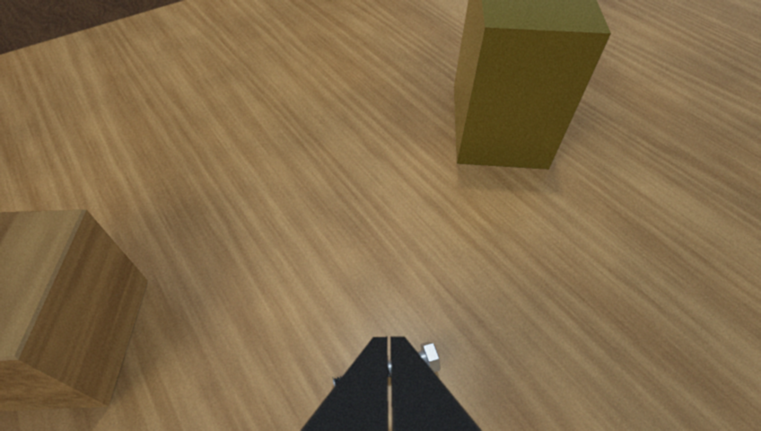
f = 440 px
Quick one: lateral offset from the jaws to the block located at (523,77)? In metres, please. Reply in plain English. Measured left/right from the fingertips, the block located at (523,77) sits 0.054 m right.
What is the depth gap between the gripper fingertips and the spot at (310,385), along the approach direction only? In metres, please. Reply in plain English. In the gripper's forward direction, the gap from the tips to the spot at (310,385) measures 0.028 m.
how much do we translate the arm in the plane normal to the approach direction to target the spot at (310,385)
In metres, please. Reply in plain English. In the plane normal to the approach direction, the tool must move to align with the spot at (310,385) by 0.027 m left and 0.030 m down.
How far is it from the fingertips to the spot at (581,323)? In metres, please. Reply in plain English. The Euclidean distance from the gripper fingertips to the spot at (581,323) is 0.088 m.
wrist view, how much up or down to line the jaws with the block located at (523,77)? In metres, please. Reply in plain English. Measured in the wrist cam image, the block located at (523,77)'s vertical distance from the end effector's aim line is 0.078 m up.
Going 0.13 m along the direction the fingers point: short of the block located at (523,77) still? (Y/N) N
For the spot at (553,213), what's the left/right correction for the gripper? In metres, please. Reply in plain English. For the fingers to line up with the spot at (553,213), the hand should shift 0.075 m right.
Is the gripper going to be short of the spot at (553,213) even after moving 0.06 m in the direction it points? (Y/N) Y
